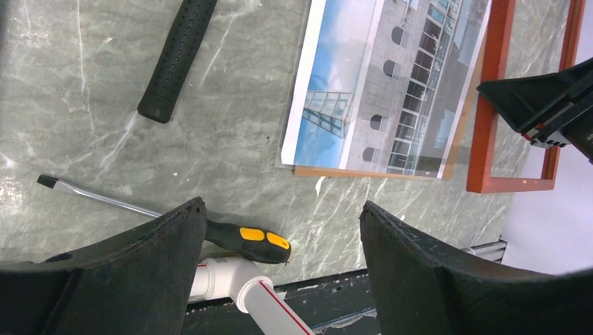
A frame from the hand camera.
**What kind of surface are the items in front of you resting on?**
They are resting on a grey surface with a marble-like pattern.

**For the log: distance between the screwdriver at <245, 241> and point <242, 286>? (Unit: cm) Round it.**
4

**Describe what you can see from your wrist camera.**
A screwdriver with a black and yellow-orange handle lies on a grey marbled surface, near a black textured handle that runs out of view at the top. Towards the upper right are a printed picture of a building and a reddish-brown frame, with a black gripper-like part beside the frame. Your own dark gripper fingers show at the bottom, along with some white pipe-like parts with red stripes.

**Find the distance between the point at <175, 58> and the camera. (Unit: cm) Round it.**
20

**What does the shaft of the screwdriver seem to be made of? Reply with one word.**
Metal

